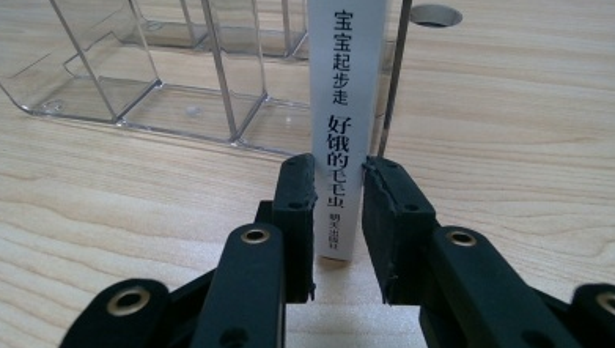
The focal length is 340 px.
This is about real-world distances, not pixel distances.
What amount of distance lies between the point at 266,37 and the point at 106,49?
0.131 metres

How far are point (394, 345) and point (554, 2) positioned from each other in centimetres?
35.1

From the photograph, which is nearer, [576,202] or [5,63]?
[576,202]

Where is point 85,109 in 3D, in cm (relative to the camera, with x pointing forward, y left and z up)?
(23.0, 14.9, 4.4)

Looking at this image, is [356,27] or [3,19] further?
[3,19]

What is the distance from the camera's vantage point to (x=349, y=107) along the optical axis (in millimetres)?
85

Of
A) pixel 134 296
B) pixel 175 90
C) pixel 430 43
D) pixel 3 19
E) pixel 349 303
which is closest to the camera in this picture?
pixel 134 296

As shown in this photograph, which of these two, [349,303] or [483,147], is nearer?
[349,303]

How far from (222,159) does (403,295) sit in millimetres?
137

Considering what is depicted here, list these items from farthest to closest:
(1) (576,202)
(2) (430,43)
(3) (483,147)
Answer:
1. (2) (430,43)
2. (3) (483,147)
3. (1) (576,202)

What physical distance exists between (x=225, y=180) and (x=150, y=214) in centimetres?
4.0

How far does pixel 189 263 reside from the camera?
150mm

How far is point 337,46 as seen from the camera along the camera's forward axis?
0.248ft

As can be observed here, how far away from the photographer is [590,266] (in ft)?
0.456

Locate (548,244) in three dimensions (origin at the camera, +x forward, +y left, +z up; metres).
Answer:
(0.147, -0.105, -0.031)

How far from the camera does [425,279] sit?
0.078 metres

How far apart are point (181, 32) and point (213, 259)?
233mm

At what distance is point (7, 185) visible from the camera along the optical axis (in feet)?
0.617

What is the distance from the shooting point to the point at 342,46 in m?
0.075

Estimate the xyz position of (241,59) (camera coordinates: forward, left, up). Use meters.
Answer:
(0.184, 0.036, 0.062)

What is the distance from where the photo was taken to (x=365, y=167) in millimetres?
96

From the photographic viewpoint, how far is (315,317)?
13.2 cm
